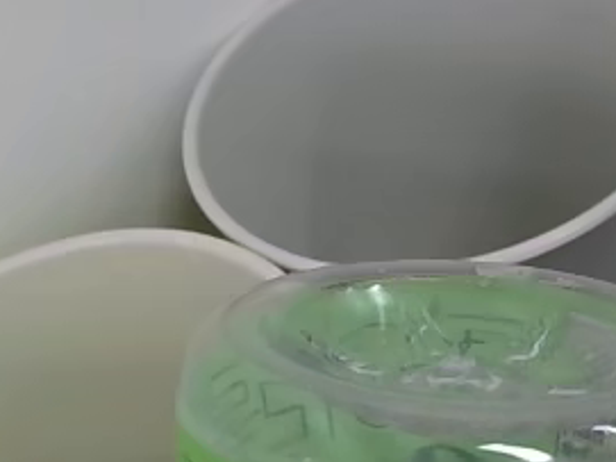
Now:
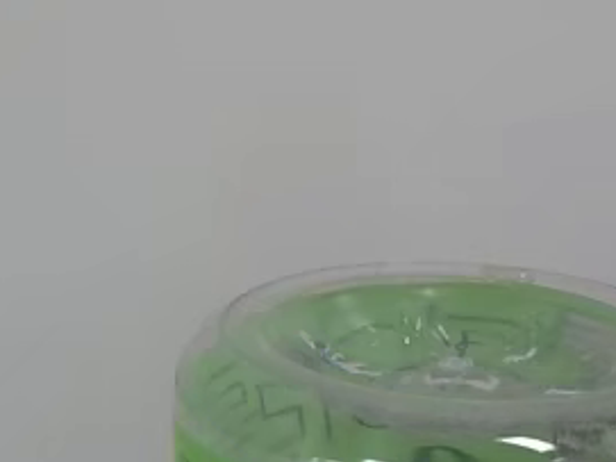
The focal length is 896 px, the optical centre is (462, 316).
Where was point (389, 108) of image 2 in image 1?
out of view
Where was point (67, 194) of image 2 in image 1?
out of view
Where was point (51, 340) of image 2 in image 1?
out of view
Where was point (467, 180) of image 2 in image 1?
out of view
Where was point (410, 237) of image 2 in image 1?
out of view
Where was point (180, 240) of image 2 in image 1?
out of view
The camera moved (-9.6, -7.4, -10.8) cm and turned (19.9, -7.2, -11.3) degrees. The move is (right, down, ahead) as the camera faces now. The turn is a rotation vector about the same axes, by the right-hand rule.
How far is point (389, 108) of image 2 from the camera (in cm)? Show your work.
Match in image 1: out of view, so can't triangulate
Depth: about 38.8 cm
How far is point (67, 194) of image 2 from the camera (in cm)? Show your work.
Match in image 1: out of view, so can't triangulate
Depth: about 31.3 cm
